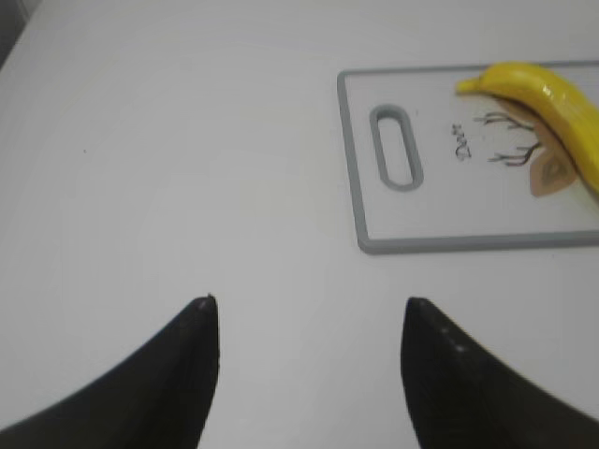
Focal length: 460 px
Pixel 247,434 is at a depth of 303 millimeters.
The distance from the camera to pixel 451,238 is 384 millimeters.
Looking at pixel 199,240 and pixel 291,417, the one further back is pixel 199,240.
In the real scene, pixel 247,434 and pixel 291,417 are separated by 30 millimeters, point to point.
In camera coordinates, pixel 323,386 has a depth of 320 millimeters.
